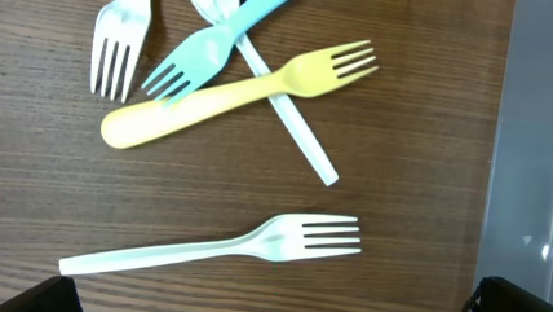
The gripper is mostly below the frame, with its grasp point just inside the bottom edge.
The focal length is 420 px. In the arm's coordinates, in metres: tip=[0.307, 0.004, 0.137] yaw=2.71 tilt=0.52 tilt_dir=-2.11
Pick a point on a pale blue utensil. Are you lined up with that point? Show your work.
Pale blue utensil: at (195, 62)
Going straight down, the gripper lands at: (263, 223)
Gap right in the picture ≈ -0.039 m
Gap up in the picture ≈ 0.089 m
Picture right, in the arm's axes = (cos(yaw), sin(yaw)) = (cos(2.71), sin(2.71)) = (-0.908, 0.418)
Picture up, in the arm's axes = (-sin(yaw), cos(yaw)) = (-0.418, -0.908)
Move = gap right · picture right + gap up · picture up = -0.039 · (-0.908, 0.418) + 0.089 · (-0.418, -0.908) = (-0.002, -0.097) m
New position = tip + move = (0.307, 0.004) + (-0.002, -0.097) = (0.305, -0.093) m
Distance to move = √((-0.002)² + (-0.097)²) = 0.097 m
Lined up (within 0.02 m)? 0.097 ≥ 0.02, so no
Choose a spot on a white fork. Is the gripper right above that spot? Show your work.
White fork: at (278, 242)
Going straight down, the gripper lands at: (263, 223)
Gap right in the picture ≈ 0.009 m
Gap up in the picture ≈ -0.011 m
Picture right, in the arm's axes = (cos(yaw), sin(yaw)) = (cos(2.71), sin(2.71)) = (-0.908, 0.418)
Picture up, in the arm's axes = (-sin(yaw), cos(yaw)) = (-0.418, -0.908)
Move = gap right · picture right + gap up · picture up = 0.009 · (-0.908, 0.418) + (-0.011) · (-0.418, -0.908) = (-0.004, 0.014) m
New position = tip + move = (0.307, 0.004) + (-0.004, 0.014) = (0.303, 0.018) m
Distance to move = √((-0.004)² + 0.014²) = 0.015 m
Lined up (within 0.02 m)? 0.015 < 0.02, so yes
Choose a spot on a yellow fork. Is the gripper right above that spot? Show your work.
Yellow fork: at (138, 123)
Going straight down, the gripper lands at: (263, 223)
Gap right in the picture ≈ -0.069 m
Gap up in the picture ≈ 0.055 m
Picture right, in the arm's axes = (cos(yaw), sin(yaw)) = (cos(2.71), sin(2.71)) = (-0.908, 0.418)
Picture up, in the arm's axes = (-sin(yaw), cos(yaw)) = (-0.418, -0.908)
Move = gap right · picture right + gap up · picture up = -0.069 · (-0.908, 0.418) + 0.055 · (-0.418, -0.908) = (0.040, -0.079) m
New position = tip + move = (0.307, 0.004) + (0.040, -0.079) = (0.347, -0.075) m
Distance to move = √(0.040² + (-0.079)²) = 0.089 m
Lined up (within 0.02 m)? 0.089 ≥ 0.02, so no
